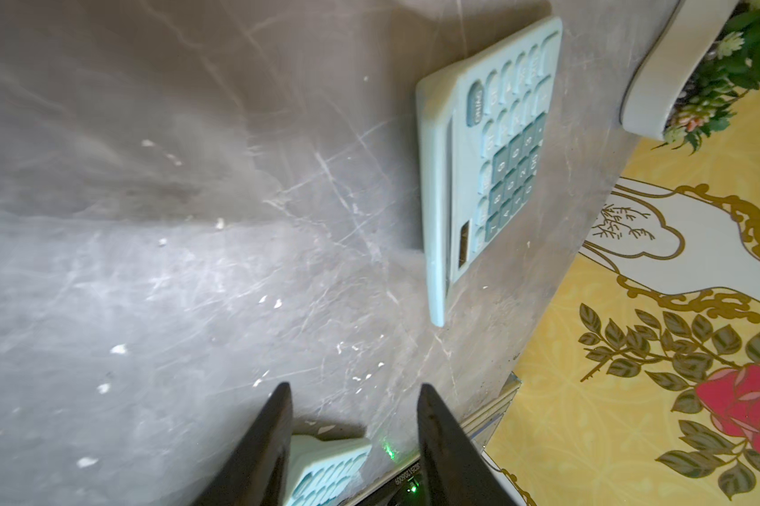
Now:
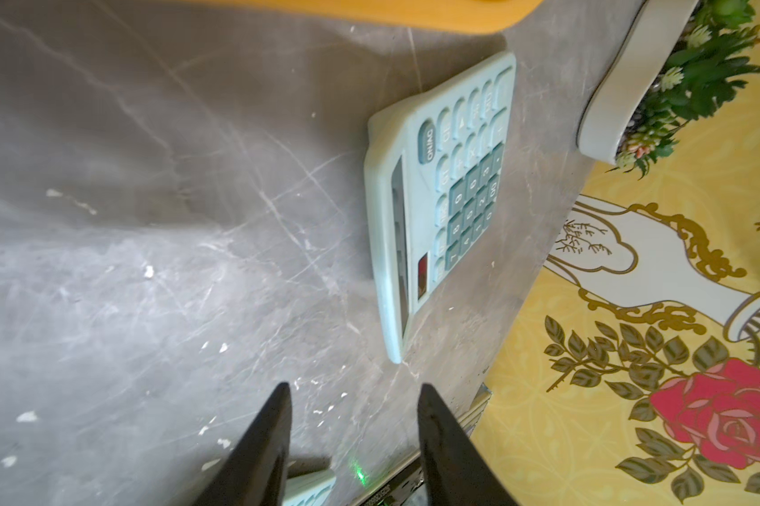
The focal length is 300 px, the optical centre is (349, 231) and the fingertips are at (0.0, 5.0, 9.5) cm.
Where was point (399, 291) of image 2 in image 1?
[446, 252]
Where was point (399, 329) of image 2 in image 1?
[443, 291]
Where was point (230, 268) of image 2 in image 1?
[286, 226]
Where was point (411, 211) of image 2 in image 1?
[458, 174]
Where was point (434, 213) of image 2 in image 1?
[478, 180]
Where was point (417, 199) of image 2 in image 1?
[463, 163]
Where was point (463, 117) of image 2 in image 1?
[509, 81]
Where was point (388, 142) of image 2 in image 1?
[442, 101]
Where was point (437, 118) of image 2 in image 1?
[485, 80]
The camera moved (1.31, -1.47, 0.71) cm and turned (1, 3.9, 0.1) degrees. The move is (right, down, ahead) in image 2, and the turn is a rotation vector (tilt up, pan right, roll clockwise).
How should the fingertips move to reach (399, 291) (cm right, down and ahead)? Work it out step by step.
Same point in image 1: (446, 252)
Lens distortion: small
Without the rotation = (446, 252) rotated by (-1, -3.9, -0.1) degrees = (424, 257)
Shift in y = 257 - 291 = -34 px
Pixels from centre = 257 - 231 = 26 px
Depth = (focal length × move down - pixels from centre × move ahead) / shift = (300 × (-1.47) - 26 × 0.71) / (-34) = (-441 - 18.46) / (-34) = -459.46 / (-34) = 13.5 cm
Right of the camera ≈ 2.2 cm
Down from the camera ≈ 2.5 cm
From the fingertips = (right, down, depth) - fingertips = (2.2, 2.5, 13.5) - (0.0, 5.0, 9.5) = (2.2, -2.5, 4.0) cm
If I closed now, would that point be between the fingertips? no
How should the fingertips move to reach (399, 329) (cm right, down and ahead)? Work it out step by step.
Same point in image 1: (443, 291)
Lens distortion: small
Without the rotation = (443, 291) rotated by (-1, -3.9, -0.1) degrees = (421, 295)
Shift in y = 295 - 329 = -34 px
Pixels from centre = 295 - 231 = 64 px
Depth = (focal length × move down - pixels from centre × move ahead) / shift = (300 × (-1.47) - 64 × 0.71) / (-34) = (-441 - 45.44) / (-34) = -486.44 / (-34) = 14.3 cm
Right of the camera ≈ 2.4 cm
Down from the camera ≈ 4.4 cm
From the fingertips = (right, down, depth) - fingertips = (2.4, 4.4, 14.3) - (0.0, 5.0, 9.5) = (2.4, -0.6, 4.8) cm
If I closed now, would that point be between the fingertips? no
